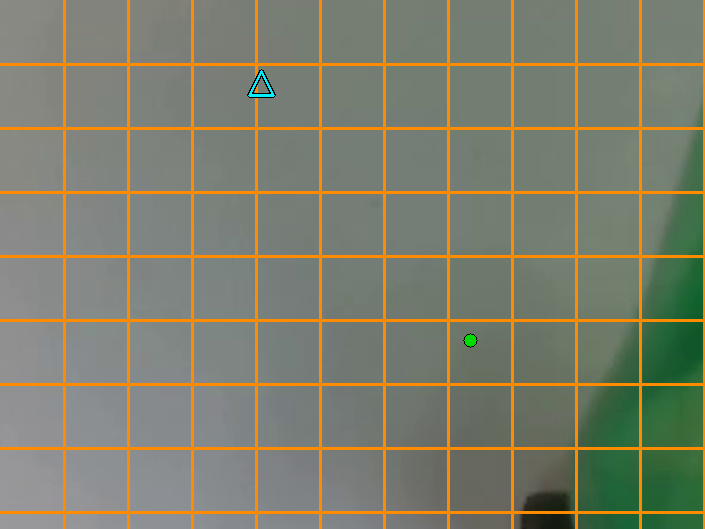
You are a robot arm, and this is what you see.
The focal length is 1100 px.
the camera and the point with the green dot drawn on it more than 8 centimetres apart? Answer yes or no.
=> yes
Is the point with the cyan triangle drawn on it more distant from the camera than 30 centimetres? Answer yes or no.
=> no
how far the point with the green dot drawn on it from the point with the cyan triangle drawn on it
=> 3.4 centimetres
